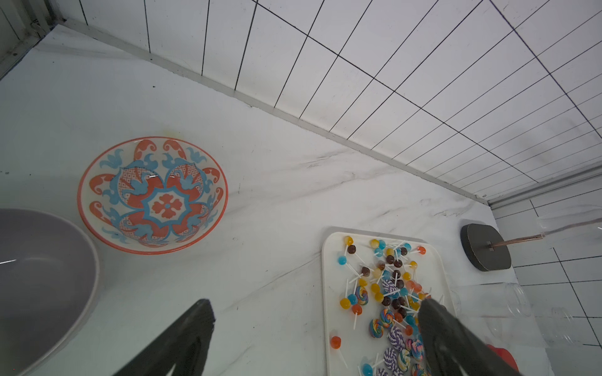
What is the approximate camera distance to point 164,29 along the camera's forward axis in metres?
0.309

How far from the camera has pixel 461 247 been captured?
553mm

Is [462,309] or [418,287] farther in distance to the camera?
[462,309]

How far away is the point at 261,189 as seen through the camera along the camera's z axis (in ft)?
1.071

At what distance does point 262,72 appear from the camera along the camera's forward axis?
36.4cm

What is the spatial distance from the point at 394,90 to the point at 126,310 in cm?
47.7

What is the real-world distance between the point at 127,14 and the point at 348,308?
50.0cm

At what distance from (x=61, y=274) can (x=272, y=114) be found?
1.114 ft

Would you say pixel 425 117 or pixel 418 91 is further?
pixel 425 117

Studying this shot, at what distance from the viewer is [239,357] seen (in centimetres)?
23.4

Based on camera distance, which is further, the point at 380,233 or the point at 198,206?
the point at 380,233

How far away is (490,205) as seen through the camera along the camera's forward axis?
31.25 inches

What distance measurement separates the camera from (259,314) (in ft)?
0.853

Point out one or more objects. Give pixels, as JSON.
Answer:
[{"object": "plain grey bowl", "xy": [42, 276]}]

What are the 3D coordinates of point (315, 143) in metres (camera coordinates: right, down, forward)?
(0.009, -0.086, 0.426)

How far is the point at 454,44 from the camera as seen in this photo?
1.078ft

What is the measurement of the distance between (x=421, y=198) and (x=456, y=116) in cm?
19.5

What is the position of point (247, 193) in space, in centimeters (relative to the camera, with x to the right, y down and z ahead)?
(-9.5, 0.7, 31.2)
